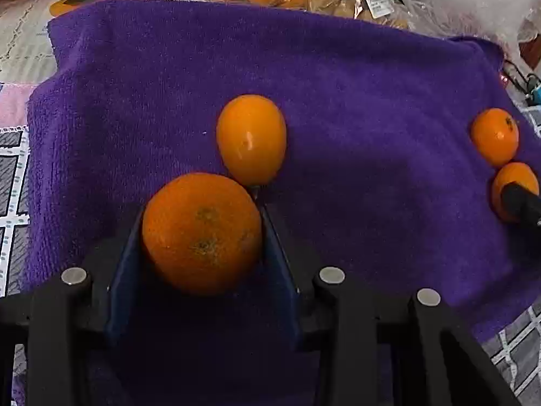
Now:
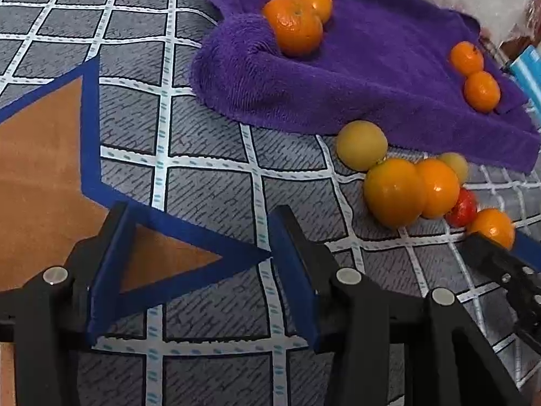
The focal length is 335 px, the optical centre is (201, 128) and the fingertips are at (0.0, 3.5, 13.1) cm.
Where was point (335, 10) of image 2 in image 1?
[297, 115]
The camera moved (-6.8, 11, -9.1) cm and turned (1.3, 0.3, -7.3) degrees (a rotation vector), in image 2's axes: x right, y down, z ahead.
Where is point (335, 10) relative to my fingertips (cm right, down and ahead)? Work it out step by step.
In image 1: (297, 115)
Lens distortion: too large to triangulate
Estimated depth: about 28.1 cm
Right of the camera: about 12.5 cm
Down from the camera: about -11.0 cm
From the fingertips = (right, down, depth) - fingertips = (12.5, -11.0, 28.1) - (0.0, 3.5, 13.1) = (12.5, -14.5, 15.0) cm
Would the fingertips close on that exact spot? no
